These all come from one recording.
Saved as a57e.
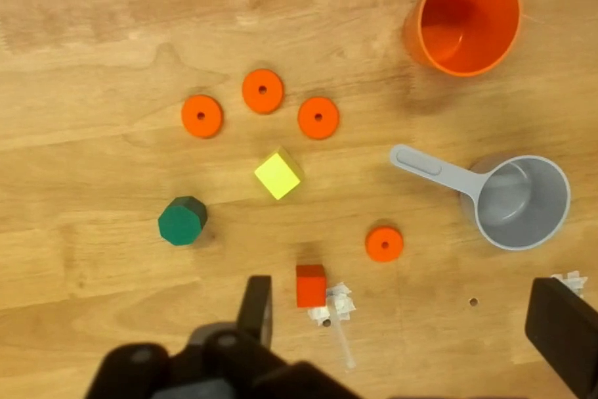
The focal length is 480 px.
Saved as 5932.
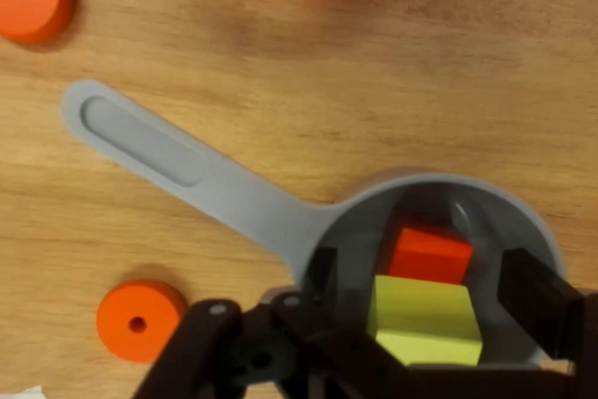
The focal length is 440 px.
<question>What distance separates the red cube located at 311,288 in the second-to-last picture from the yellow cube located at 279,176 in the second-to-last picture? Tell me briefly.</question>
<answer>Close to 11.3 centimetres.</answer>
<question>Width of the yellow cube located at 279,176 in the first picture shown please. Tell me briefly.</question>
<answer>Around 3.6 centimetres across.</answer>
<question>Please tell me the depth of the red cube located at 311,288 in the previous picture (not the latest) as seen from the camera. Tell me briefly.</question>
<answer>I'd say 46.2 centimetres.</answer>
